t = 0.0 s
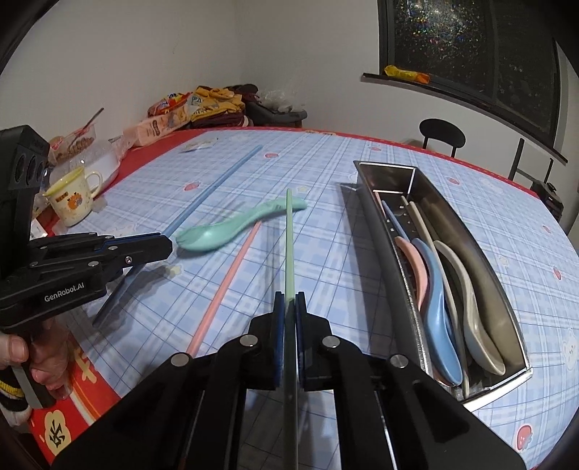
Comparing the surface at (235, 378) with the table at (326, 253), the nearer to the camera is the surface at (235, 378).
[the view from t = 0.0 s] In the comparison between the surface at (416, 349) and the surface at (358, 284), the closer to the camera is the surface at (416, 349).
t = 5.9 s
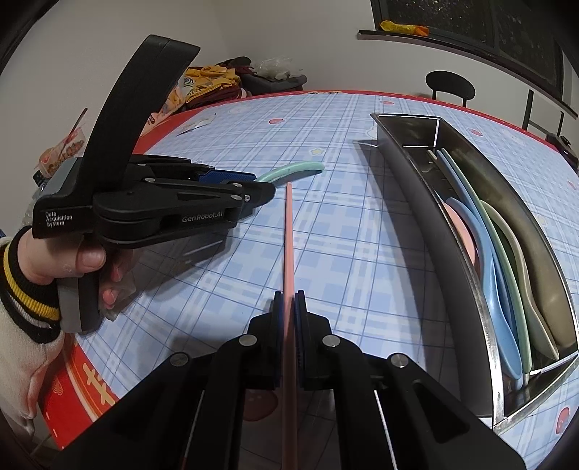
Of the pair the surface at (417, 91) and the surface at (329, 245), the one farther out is the surface at (417, 91).
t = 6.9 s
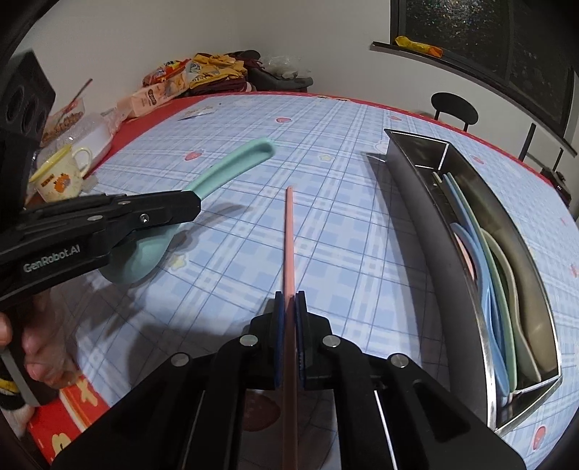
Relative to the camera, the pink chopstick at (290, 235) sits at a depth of 6.6 in.
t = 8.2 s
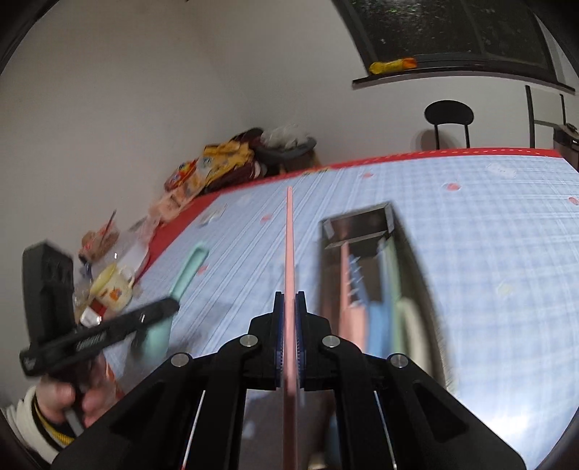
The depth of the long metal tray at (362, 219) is 10.8 in.
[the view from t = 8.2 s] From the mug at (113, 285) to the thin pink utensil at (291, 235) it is 17.9 in.
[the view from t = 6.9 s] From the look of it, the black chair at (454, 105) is 25.9 in from the camera.
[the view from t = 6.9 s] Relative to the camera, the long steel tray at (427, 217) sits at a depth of 5.6 in.
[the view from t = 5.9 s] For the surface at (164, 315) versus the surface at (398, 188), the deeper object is the surface at (398, 188).
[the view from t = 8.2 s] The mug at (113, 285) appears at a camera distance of 14.7 in.
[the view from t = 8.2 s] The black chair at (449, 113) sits 26.0 in from the camera.
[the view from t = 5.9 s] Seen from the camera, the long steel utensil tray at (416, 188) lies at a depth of 5.5 in.
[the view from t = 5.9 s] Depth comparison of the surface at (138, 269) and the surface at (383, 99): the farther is the surface at (383, 99).
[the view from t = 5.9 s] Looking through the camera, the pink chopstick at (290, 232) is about 6.7 in away.
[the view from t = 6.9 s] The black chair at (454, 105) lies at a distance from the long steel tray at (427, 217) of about 40.5 in.
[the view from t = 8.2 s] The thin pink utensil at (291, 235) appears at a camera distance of 6.6 in.
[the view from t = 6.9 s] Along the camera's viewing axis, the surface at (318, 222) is 7.0 in out.
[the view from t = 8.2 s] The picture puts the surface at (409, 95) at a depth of 32.7 in.
